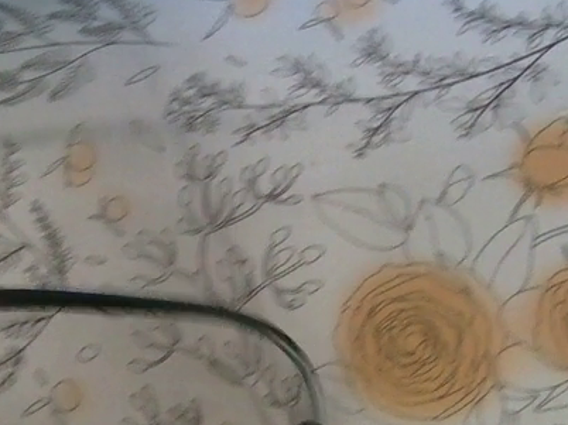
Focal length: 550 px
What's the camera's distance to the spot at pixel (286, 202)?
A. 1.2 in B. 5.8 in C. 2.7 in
B.
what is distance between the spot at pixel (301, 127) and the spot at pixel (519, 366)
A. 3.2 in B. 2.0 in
A.
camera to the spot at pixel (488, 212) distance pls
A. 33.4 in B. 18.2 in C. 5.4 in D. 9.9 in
C.
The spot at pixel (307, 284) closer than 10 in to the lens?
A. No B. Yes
B.
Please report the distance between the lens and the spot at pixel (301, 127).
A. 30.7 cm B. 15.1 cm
B.
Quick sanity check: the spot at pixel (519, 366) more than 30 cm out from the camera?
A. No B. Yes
A.
